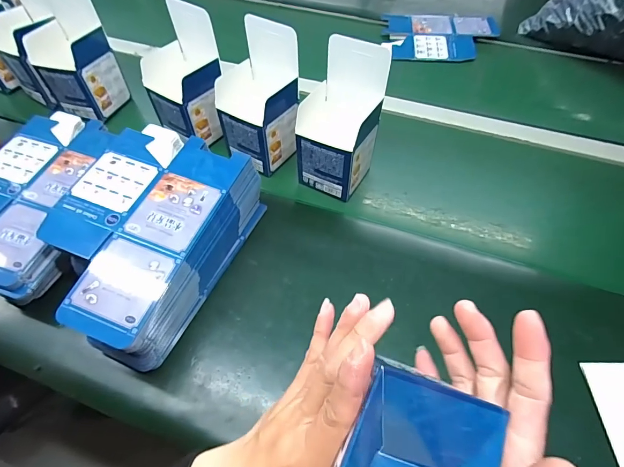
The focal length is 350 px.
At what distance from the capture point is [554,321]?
1.332 ft

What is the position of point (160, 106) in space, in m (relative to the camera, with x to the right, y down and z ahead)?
(-0.224, -0.189, 0.523)

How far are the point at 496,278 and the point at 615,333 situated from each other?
0.419 ft

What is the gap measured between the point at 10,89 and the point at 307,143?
0.57 meters

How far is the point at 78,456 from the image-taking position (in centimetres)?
91.7

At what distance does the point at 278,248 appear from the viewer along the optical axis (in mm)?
460

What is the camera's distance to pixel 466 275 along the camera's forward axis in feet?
1.46

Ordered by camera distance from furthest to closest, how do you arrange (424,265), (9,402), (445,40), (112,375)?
(445,40) → (9,402) → (424,265) → (112,375)

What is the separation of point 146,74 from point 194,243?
0.978ft

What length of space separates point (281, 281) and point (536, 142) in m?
0.47

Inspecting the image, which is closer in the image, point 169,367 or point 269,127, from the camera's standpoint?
point 169,367

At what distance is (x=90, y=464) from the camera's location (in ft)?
3.02

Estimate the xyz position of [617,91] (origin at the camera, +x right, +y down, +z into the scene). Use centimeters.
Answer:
(59.8, -27.7, 69.0)

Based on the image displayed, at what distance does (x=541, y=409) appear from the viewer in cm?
18.1

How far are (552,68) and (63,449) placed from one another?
1.47m

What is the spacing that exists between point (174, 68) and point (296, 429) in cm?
52.8

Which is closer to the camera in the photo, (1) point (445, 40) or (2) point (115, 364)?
(2) point (115, 364)

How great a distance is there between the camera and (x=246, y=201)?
43.9 cm

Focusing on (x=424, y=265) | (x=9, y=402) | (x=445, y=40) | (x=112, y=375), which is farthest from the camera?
(x=445, y=40)

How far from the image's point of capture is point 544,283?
1.401 ft

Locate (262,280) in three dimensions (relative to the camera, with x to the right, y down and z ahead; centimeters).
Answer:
(-6.1, 5.8, 43.8)

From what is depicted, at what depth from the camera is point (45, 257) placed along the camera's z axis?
1.289 ft

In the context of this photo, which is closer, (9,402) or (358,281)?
(358,281)
